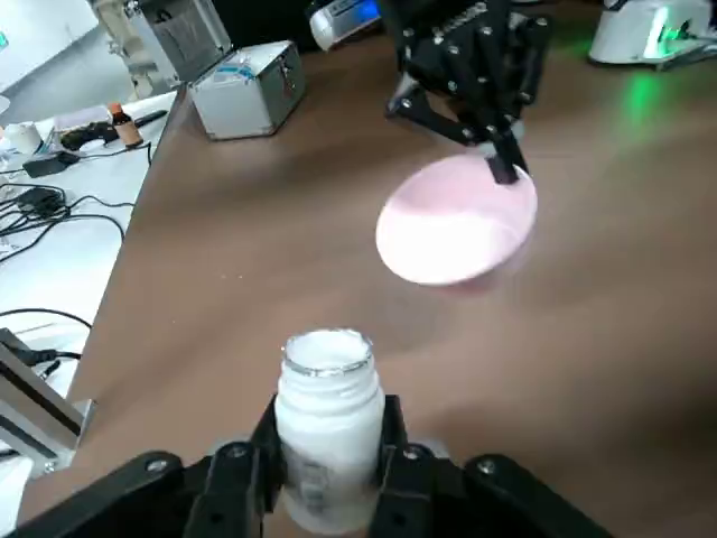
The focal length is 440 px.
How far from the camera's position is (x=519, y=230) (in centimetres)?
30.5

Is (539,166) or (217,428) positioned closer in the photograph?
(217,428)

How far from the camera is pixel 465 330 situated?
43.7 cm

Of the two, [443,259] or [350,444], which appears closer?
[350,444]

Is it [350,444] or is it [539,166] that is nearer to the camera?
[350,444]

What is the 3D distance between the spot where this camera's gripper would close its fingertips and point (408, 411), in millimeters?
243

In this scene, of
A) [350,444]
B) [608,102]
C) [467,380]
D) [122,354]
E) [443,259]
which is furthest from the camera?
[608,102]

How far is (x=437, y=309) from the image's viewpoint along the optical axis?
46.4cm

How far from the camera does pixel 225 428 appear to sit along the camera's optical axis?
40.6 centimetres

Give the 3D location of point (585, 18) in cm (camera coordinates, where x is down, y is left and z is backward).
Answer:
(-64.5, -56.4, -108.1)

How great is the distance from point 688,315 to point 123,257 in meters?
0.722

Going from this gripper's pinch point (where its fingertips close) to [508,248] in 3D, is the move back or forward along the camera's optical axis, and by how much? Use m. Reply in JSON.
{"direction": "forward", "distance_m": 0.145}

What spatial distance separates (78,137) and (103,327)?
782 mm

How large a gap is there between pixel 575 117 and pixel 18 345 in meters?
0.863

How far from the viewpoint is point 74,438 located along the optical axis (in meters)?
0.414

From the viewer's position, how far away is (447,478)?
10.5 cm

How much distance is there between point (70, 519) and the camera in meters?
0.085

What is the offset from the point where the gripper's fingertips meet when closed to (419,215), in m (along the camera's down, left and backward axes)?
(-0.099, -0.057, -0.202)

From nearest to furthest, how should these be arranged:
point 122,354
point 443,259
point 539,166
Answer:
point 443,259 < point 122,354 < point 539,166

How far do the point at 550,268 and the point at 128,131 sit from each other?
992 mm

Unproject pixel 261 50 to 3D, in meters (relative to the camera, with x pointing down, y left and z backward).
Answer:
(-0.505, 0.223, -0.972)

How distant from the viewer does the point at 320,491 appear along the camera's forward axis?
121 mm

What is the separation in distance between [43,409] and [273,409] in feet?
1.201

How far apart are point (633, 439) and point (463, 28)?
1.064 ft

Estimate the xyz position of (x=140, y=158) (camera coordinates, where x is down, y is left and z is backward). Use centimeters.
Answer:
(-26.0, 49.1, -96.4)

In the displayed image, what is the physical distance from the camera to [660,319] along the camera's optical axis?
1.321ft

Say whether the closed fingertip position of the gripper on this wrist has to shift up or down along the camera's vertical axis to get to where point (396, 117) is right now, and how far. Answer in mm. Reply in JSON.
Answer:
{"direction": "up", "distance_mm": 162}
